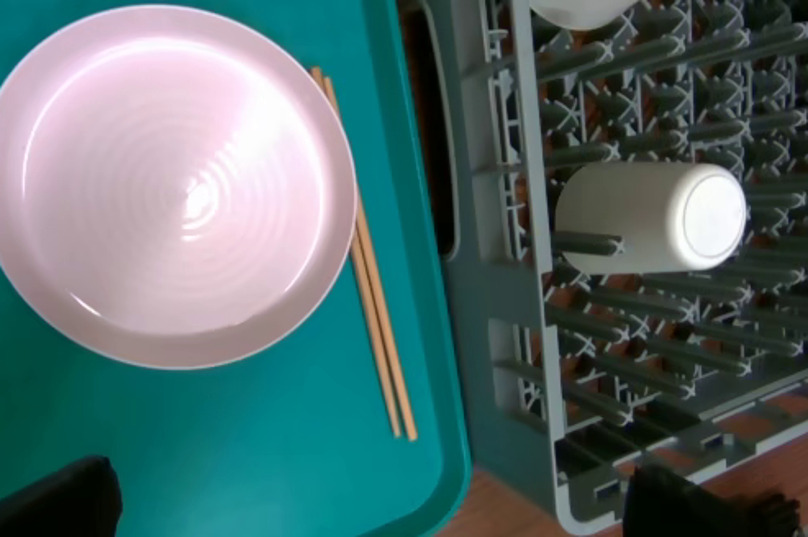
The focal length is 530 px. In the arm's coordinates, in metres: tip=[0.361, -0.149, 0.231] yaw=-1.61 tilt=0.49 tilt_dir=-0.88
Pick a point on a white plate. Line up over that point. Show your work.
White plate: at (166, 166)
Going straight down, the gripper lands at: (225, 301)
Gap right in the image: about -0.029 m
Gap up in the image: about 0.075 m
Image right, in the arm's axes = (cos(yaw), sin(yaw)) = (cos(-1.61), sin(-1.61)) = (-0.039, -0.999)
Image up, in the arm's axes = (-sin(yaw), cos(yaw)) = (0.999, -0.039)
Move = gap right * image right + gap up * image up = -0.029 * (-0.039, -0.999) + 0.075 * (0.999, -0.039) = (0.076, 0.026) m
Goal = tip + move = (0.361, -0.149) + (0.076, 0.026) = (0.437, -0.123) m
Length of the move = sqrt(0.076^2 + 0.026^2) = 0.080 m
Lined up to begin with (within 0.02 m)? 0.080 >= 0.02, so no
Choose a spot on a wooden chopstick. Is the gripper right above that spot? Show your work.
Wooden chopstick: at (366, 269)
Going straight down, the gripper lands at: (225, 301)
Gap right in the image: about 0.087 m
Gap up in the image: about 0.016 m
Image right, in the arm's axes = (cos(yaw), sin(yaw)) = (cos(-1.61), sin(-1.61)) = (-0.039, -0.999)
Image up, in the arm's axes = (-sin(yaw), cos(yaw)) = (0.999, -0.039)
Move = gap right * image right + gap up * image up = 0.087 * (-0.039, -0.999) + 0.016 * (0.999, -0.039) = (0.013, -0.088) m
Goal = tip + move = (0.361, -0.149) + (0.013, -0.088) = (0.374, -0.237) m
Length of the move = sqrt(0.013^2 + (-0.088)^2) = 0.089 m
Lined up (within 0.02 m)? 0.089 >= 0.02, so no
